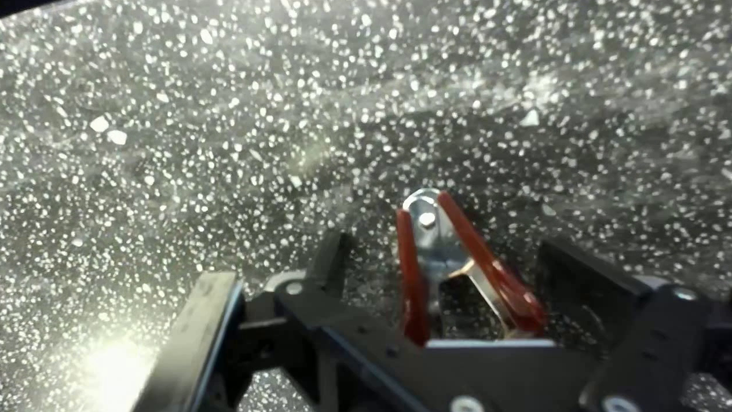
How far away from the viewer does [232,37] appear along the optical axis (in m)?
0.136

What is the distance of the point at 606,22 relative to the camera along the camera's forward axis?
0.124 meters

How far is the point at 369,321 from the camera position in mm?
95

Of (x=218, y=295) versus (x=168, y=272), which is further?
(x=168, y=272)

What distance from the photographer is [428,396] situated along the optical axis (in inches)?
2.80

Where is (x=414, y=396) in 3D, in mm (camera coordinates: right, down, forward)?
(8, 33, 74)

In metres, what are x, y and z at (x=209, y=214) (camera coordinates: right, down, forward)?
(-0.059, 0.003, 0.161)

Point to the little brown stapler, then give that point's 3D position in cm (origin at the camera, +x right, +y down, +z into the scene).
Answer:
[444, 252], at (2.7, 1.6, 14.9)

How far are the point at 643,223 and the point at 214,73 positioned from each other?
15.3 cm

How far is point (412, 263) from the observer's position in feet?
0.470

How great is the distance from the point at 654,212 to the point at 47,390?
0.273 meters

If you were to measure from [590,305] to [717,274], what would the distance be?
0.085 m

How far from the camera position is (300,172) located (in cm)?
15.1

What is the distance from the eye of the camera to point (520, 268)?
0.155m

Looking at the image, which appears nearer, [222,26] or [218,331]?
[218,331]

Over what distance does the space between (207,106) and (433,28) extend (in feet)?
0.259

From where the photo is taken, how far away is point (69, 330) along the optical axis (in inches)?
7.48

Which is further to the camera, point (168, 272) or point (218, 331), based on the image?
point (168, 272)
